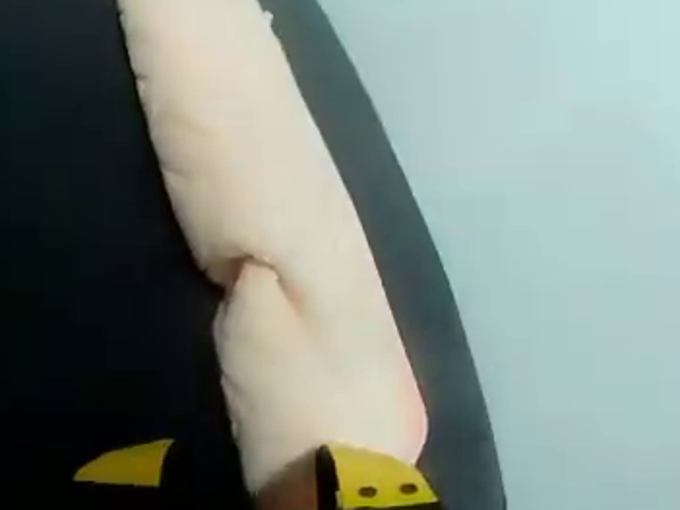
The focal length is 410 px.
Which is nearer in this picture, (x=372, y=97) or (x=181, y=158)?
(x=181, y=158)

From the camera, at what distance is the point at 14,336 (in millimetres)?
80

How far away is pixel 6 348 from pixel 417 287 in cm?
34.8

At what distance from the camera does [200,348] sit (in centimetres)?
13.9

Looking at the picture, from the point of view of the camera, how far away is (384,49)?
1.958ft

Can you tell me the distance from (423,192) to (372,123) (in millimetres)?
119

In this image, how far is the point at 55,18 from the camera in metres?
0.12

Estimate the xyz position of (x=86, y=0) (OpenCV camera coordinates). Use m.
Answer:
(-0.119, -0.130, 0.146)

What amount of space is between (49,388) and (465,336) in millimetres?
499

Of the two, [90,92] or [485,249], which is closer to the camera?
[90,92]

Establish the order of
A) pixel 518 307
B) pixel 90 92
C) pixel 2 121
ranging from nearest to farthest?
pixel 2 121
pixel 90 92
pixel 518 307

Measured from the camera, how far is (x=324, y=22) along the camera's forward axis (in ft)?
1.95

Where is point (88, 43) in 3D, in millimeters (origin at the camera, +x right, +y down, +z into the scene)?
(-107, -97, 139)

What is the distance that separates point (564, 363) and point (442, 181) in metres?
0.29

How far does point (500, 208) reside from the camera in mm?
508

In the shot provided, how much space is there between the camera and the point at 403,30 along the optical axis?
581 millimetres

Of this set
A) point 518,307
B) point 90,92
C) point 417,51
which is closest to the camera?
point 90,92

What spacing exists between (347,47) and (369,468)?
2.184 feet

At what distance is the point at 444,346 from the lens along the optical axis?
402 millimetres

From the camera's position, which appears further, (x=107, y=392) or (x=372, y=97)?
(x=372, y=97)

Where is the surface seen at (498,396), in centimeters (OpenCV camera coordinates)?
(21.5, 18.1, 48.7)

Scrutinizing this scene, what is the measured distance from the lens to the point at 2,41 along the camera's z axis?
98mm

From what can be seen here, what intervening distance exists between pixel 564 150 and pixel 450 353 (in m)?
0.30
